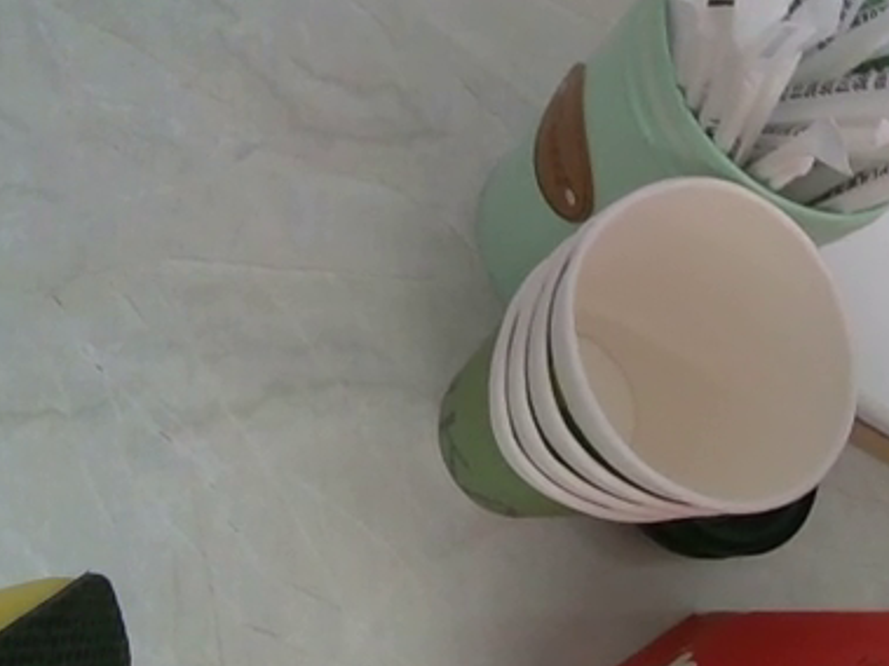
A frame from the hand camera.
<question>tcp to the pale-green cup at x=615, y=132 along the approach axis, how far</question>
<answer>21.0 centimetres</answer>
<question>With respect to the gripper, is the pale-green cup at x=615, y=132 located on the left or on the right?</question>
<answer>right</answer>
